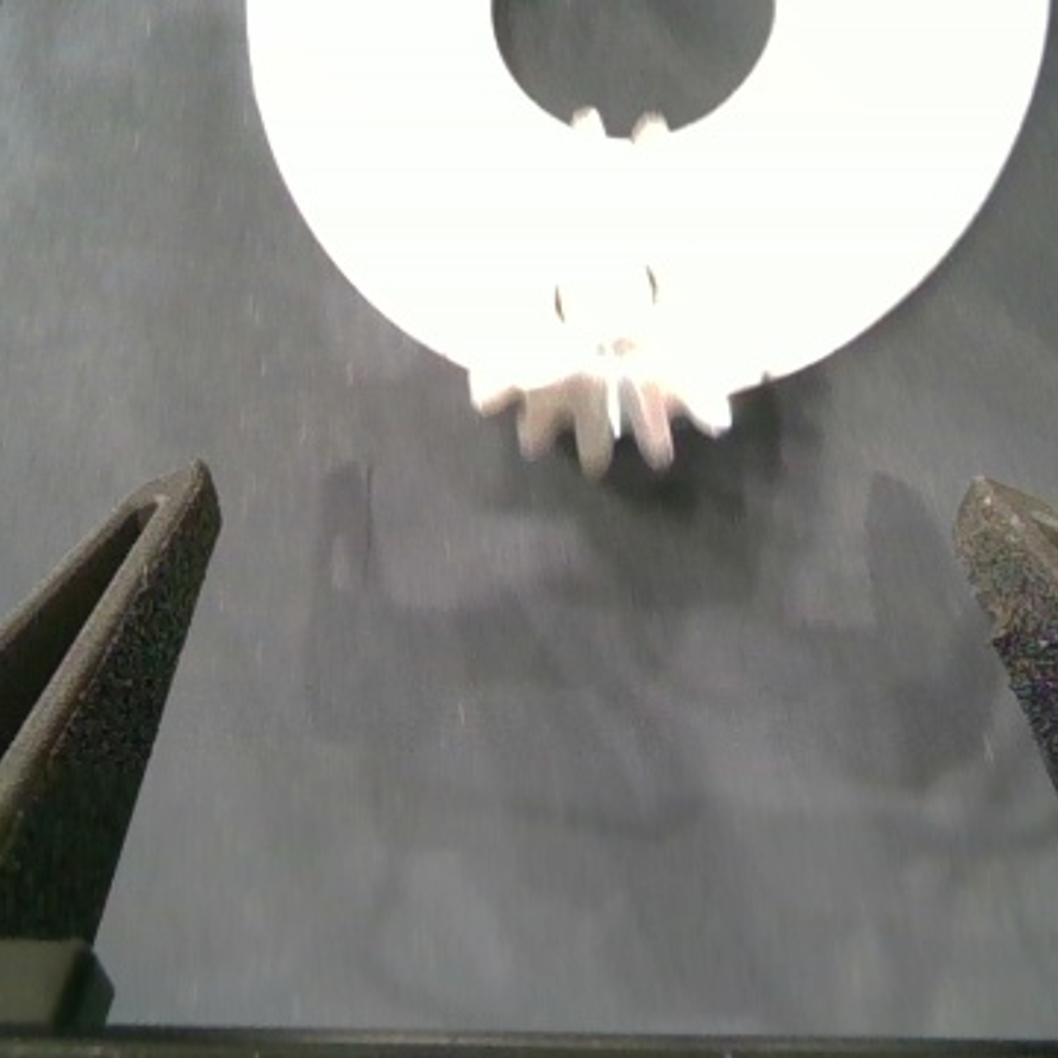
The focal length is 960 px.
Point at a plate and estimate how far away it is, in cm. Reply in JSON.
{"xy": [392, 177], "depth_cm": 17.3}
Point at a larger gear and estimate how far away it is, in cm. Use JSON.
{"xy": [603, 398], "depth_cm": 14.6}
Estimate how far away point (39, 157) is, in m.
0.184
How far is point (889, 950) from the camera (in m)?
0.191
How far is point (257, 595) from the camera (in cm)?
19.2
